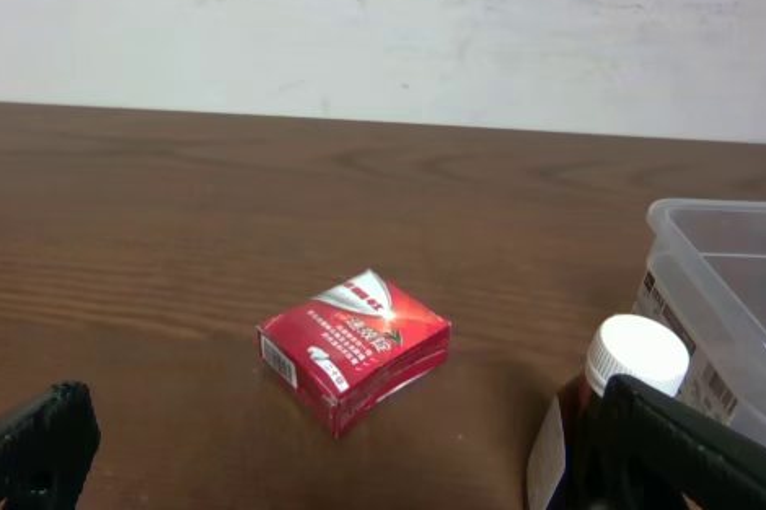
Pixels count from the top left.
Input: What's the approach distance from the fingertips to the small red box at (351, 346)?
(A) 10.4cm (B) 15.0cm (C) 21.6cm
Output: (B)
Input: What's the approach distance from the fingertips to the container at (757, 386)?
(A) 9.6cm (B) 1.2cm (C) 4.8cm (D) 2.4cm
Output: (A)
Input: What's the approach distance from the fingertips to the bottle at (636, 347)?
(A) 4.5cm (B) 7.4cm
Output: (B)
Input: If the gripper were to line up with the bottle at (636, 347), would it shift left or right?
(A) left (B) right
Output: (B)
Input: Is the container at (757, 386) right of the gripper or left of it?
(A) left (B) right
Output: (B)
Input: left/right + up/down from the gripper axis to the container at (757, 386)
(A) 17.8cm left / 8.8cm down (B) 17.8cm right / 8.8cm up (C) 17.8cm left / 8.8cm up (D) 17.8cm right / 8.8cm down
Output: (D)
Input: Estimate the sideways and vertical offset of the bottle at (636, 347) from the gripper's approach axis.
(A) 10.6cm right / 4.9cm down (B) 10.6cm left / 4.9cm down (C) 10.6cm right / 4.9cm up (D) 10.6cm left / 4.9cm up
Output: (A)
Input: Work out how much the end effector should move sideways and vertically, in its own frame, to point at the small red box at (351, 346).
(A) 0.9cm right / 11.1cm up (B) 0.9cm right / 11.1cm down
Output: (B)
